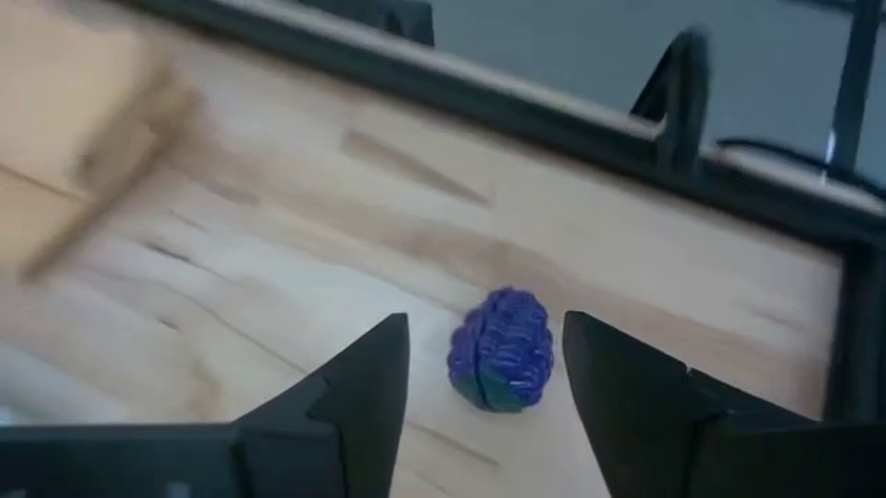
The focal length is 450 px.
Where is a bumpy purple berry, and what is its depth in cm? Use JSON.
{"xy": [505, 350], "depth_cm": 19.3}
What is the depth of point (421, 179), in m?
0.273
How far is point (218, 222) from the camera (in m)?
0.268
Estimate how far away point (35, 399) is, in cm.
23.6
